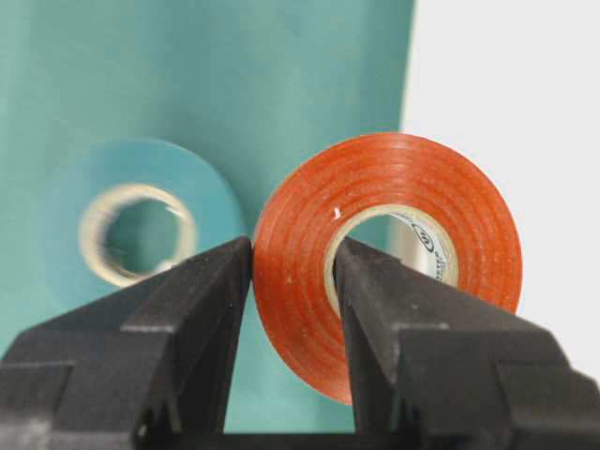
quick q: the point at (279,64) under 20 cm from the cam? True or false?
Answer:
False.
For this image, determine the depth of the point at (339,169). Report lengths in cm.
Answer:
14.4
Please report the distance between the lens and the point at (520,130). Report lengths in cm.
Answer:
24.8
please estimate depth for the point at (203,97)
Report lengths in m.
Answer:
0.235
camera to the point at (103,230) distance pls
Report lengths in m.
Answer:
0.224
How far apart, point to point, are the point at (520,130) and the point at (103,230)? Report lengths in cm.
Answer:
16.9
